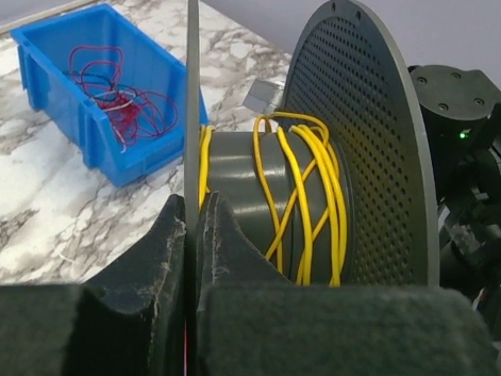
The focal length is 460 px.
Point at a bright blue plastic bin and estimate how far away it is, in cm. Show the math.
Pixel: (95, 26)
Opposite edges: (45, 20), (175, 158)
Size in the image = √((175 - 45)² + (158 - 20)²) = 190 px
Actual size ≈ 25.7 cm
Distance from the camera = focal length × actual size / size in the image = 460 × 25.7 / 190 = 62.2 cm
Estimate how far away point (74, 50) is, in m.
0.68
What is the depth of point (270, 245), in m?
0.17
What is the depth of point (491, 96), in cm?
30.8
